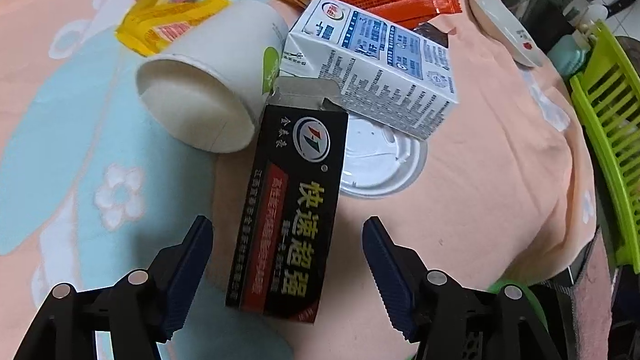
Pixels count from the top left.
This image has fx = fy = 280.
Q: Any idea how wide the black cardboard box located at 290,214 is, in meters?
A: 0.043 meters
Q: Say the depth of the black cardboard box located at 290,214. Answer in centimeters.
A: 12.9 centimeters
